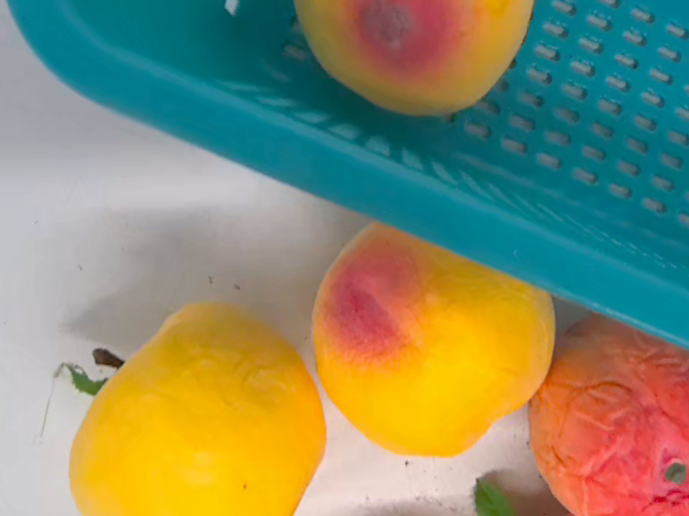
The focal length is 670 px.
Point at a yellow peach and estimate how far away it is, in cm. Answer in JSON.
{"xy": [433, 334], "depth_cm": 18.7}
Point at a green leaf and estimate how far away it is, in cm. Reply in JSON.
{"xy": [493, 505], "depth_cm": 25.8}
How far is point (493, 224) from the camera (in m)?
0.156
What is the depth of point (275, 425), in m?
0.195
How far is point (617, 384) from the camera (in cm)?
20.1
